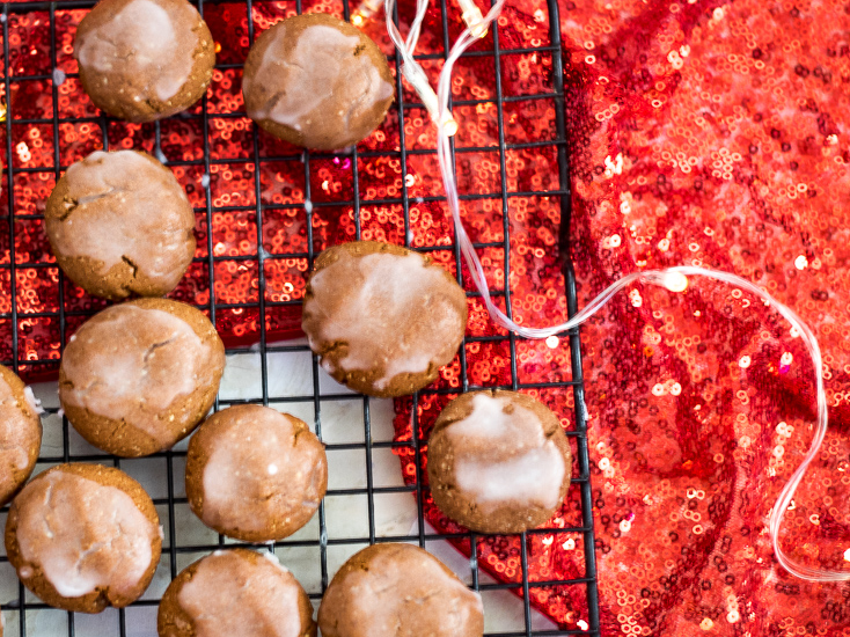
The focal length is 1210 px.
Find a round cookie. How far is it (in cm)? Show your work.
Pixel: (382, 317)
Endpoints: (309, 278), (454, 356)
Span in the image = √((454 − 309)² + (356 − 278)²) = 165 px
Real span ≈ 4.9 cm
Depth = focal length × real span / span in the image = 1210 × 4.9 / 165 = 35.9 cm
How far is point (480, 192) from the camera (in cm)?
40.5
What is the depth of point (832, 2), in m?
0.42
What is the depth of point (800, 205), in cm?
41.2
